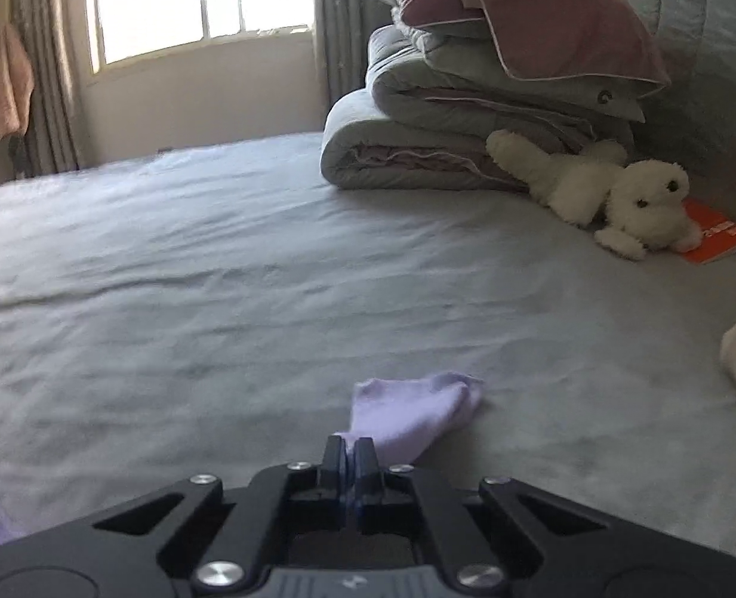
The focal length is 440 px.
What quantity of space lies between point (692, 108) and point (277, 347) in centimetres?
82.8

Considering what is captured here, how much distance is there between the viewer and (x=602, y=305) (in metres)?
0.394

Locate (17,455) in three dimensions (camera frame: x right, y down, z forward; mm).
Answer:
(-262, 110, 239)

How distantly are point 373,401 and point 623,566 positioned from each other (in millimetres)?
229

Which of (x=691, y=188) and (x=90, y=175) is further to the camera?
(x=90, y=175)

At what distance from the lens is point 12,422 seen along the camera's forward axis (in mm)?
268

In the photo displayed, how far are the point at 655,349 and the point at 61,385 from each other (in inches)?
20.45

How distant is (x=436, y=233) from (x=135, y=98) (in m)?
2.344

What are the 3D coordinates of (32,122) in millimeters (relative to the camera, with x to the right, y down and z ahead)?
(-1892, -1078, 1860)

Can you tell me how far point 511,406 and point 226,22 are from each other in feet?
8.675

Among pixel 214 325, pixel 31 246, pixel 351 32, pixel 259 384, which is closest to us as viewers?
pixel 259 384

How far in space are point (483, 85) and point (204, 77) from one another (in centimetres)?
203.1

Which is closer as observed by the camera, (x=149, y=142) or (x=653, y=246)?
(x=653, y=246)

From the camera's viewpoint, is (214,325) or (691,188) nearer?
(214,325)

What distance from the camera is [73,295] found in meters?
0.466

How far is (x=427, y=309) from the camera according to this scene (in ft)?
1.316

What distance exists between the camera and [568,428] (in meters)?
0.262

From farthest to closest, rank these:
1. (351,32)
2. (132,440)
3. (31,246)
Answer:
(351,32), (31,246), (132,440)

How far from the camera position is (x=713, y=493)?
19.5 centimetres

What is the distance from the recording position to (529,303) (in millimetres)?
404

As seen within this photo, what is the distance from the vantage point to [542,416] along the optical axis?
27.4 centimetres

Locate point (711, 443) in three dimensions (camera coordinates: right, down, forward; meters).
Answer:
(0.245, 0.094, 0.231)

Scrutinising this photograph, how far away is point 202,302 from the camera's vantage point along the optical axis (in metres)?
0.430
